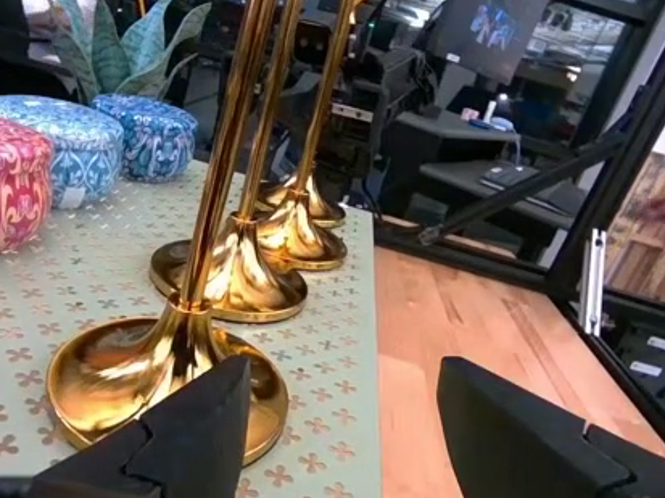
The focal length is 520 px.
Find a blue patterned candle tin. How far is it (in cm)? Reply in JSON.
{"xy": [84, 131], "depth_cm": 24.5}
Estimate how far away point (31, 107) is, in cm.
25.4
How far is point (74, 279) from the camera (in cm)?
20.2
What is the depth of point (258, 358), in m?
0.178
